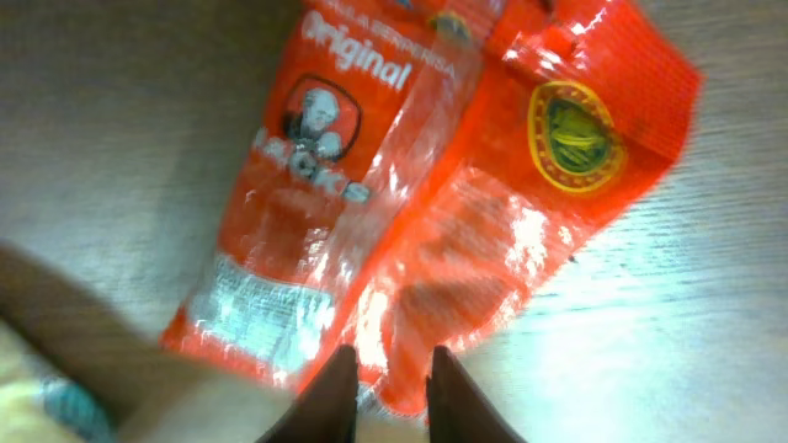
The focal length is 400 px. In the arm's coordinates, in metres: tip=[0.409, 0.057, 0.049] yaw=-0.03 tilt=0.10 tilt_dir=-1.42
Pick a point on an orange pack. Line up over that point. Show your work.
Orange pack: pixel (342, 272)
Spot straight below the gripper: (388, 296)
Error right in the picture ≈ -0.012 m
Error up in the picture ≈ 0.011 m
Picture right, in the arm's axes = (cos(yaw), sin(yaw)) = (cos(-0.03), sin(-0.03)) = (1.000, -0.030)
Picture up, in the arm's axes = (-sin(yaw), cos(yaw)) = (0.030, 1.000)
Move = error right * picture right + error up * picture up = -0.012 * (1.000, -0.030) + 0.011 * (0.030, 1.000) = (-0.012, 0.011) m
Target = tip + move = (0.409, 0.057) + (-0.012, 0.011) = (0.397, 0.068) m
Length of the move = sqrt((-0.012)^2 + 0.011^2) = 0.016 m
Lined up before the move (within 0.02 m)? 0.016 < 0.02, so yes
